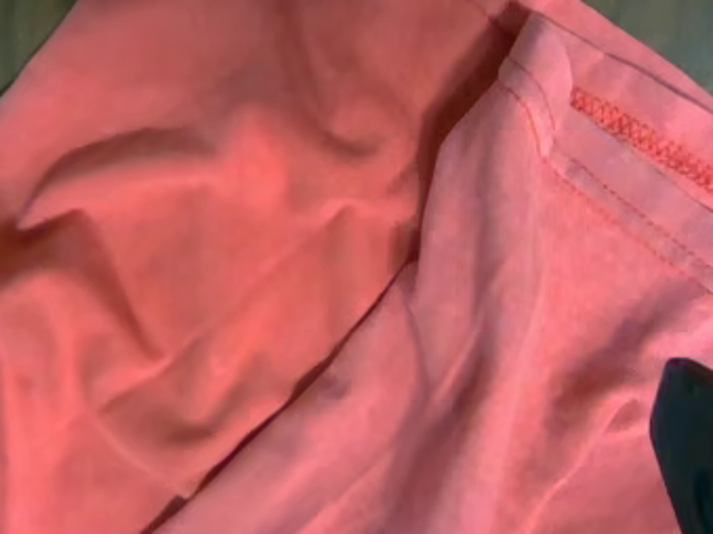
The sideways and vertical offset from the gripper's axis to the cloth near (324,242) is 0.4 centimeters to the right and 3.9 centimeters down.
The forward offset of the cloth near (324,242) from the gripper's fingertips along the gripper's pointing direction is 11.4 centimeters.
